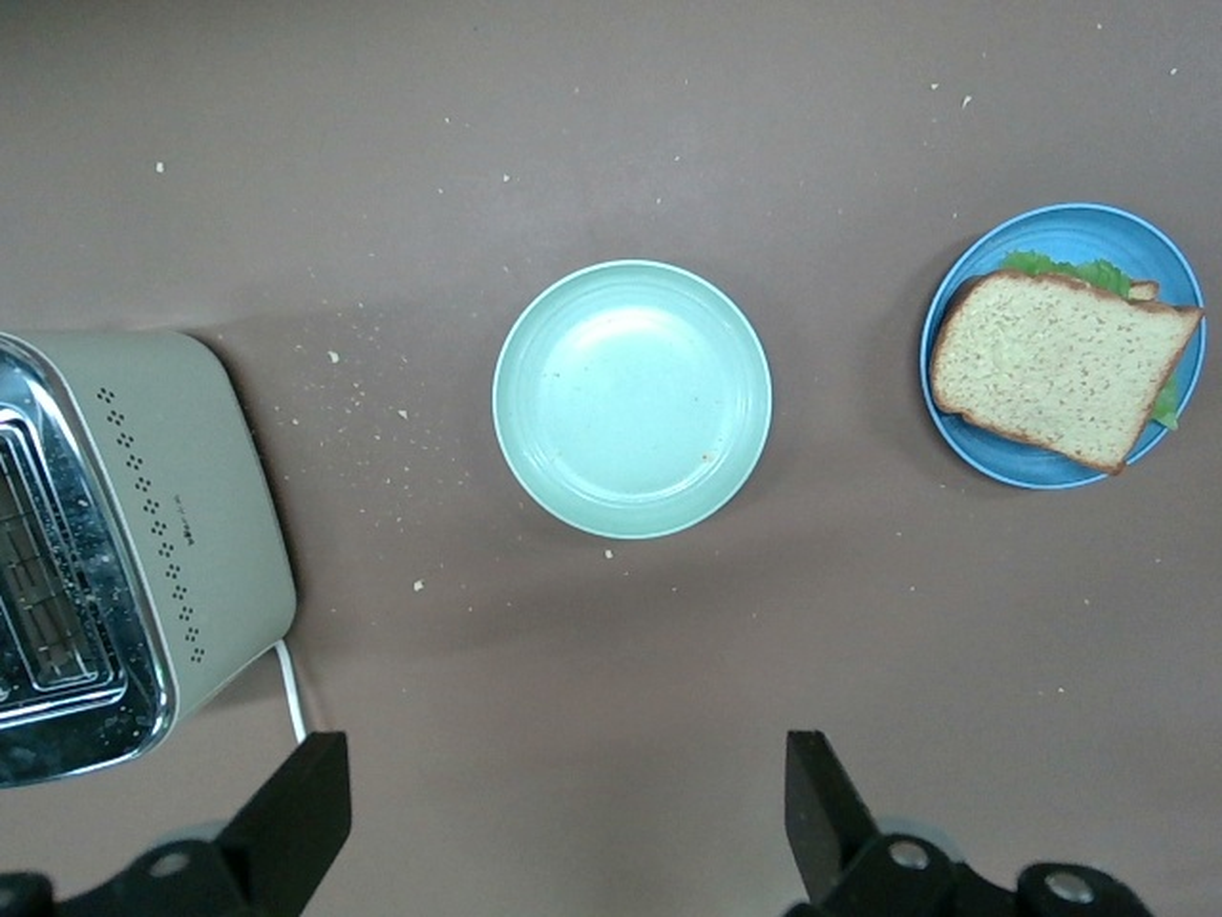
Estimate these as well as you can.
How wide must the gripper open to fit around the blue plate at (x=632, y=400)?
About 197 millimetres
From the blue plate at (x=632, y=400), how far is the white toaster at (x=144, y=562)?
About 322 millimetres
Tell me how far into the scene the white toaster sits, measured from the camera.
About 403 millimetres
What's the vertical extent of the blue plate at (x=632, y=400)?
About 19 millimetres
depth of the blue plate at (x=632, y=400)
About 544 millimetres
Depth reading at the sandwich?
About 480 millimetres
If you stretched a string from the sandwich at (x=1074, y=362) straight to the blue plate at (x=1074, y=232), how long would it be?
About 107 millimetres
